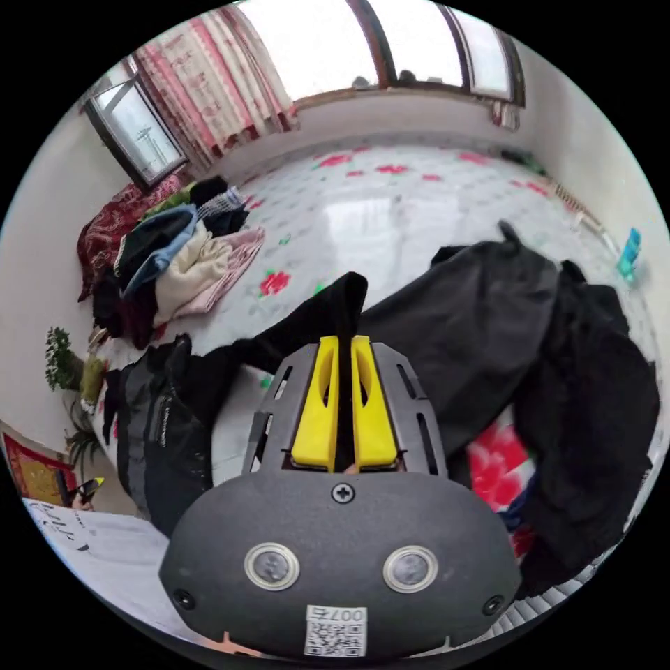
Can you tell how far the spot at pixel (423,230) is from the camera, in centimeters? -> Approx. 56.3 centimeters
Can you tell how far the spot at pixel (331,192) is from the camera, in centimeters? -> Approx. 79.5 centimeters
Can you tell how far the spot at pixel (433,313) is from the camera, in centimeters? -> Approx. 39.1 centimeters
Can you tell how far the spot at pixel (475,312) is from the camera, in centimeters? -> Approx. 35.5 centimeters
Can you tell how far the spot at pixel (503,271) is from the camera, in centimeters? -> Approx. 38.0 centimeters
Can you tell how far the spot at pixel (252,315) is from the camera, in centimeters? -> Approx. 54.8 centimeters
